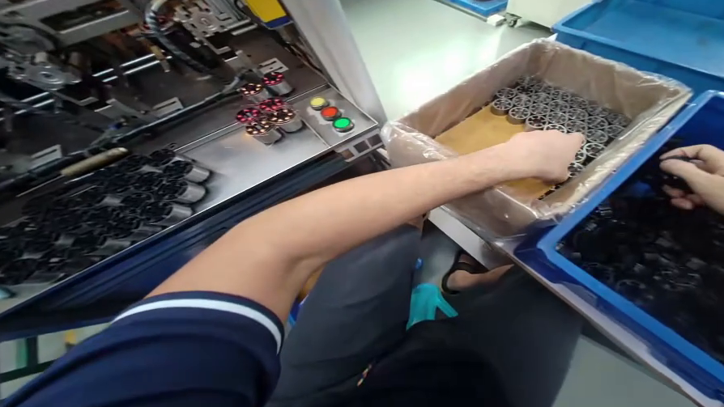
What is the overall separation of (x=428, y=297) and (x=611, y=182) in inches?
30.45

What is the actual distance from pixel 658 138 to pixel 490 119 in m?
0.24

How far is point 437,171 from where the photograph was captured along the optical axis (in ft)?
0.73

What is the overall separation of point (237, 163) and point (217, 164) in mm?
31

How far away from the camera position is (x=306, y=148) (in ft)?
1.45

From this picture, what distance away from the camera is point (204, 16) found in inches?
12.52

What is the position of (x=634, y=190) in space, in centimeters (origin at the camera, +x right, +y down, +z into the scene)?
(46.5, -2.3, 34.2)

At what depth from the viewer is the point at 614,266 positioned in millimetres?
269

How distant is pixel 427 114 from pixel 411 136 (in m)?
0.07

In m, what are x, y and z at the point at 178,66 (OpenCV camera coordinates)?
(-0.320, -0.322, 0.493)

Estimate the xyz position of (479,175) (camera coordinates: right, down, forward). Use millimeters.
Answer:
(110, -34, 219)

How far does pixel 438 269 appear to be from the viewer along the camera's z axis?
1119 millimetres

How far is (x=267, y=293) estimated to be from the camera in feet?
0.65

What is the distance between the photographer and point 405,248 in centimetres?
42.5

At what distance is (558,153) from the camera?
230mm

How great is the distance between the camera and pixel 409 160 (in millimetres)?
324
